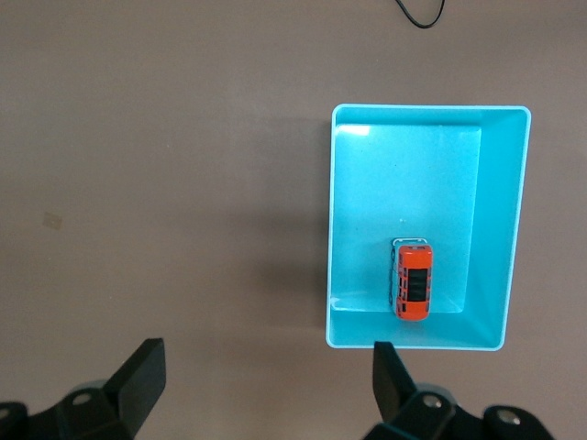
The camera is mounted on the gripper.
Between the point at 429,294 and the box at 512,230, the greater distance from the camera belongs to the point at 429,294.
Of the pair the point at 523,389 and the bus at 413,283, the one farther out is the point at 523,389.
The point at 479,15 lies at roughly 50.2 centimeters from the camera.
